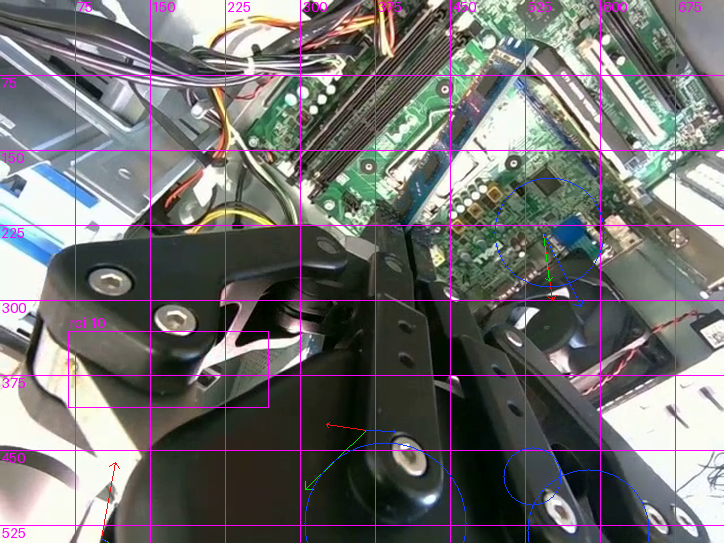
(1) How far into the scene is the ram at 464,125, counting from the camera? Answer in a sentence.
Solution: Measured from the camera, the ram at 464,125 is 159 millimeters away.
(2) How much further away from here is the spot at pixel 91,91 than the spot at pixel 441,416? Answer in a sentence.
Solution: Depth-wise, the spot at pixel 91,91 exceeds the spot at pixel 441,416 by 228 millimeters.
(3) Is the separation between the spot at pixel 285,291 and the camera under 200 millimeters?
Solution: yes
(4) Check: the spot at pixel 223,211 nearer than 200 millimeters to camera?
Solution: no
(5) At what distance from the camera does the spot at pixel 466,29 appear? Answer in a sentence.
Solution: As far as I can tell, the spot at pixel 466,29 is 265 millimeters from the camera.
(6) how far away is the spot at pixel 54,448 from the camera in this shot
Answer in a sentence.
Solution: From the lens, the spot at pixel 54,448 is about 407 millimeters away.
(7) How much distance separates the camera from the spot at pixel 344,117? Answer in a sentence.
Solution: The camera's distance to the spot at pixel 344,117 comes out to 305 millimeters.
